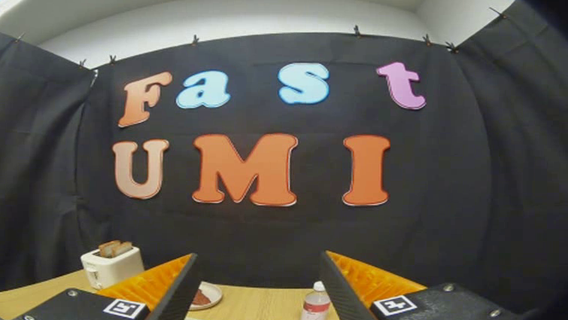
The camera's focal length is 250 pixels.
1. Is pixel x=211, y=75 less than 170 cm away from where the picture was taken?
Yes
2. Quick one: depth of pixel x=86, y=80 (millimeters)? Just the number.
850
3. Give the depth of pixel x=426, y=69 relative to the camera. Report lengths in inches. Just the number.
30.7
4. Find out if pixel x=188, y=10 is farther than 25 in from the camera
Yes
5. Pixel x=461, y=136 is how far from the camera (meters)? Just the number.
0.727
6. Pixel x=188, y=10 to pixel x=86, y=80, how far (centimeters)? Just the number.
72.2
